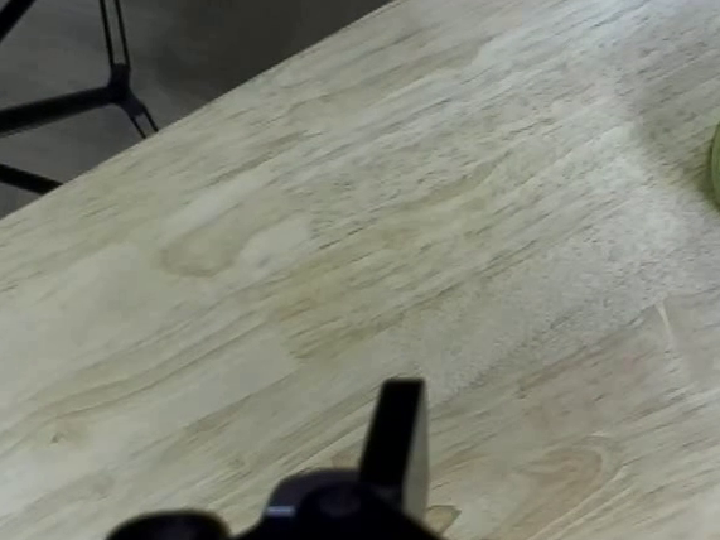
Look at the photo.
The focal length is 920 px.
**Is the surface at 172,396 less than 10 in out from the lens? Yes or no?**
No

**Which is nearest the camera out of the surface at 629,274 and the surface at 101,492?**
surface at 629,274

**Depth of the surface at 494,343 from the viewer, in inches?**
18.7

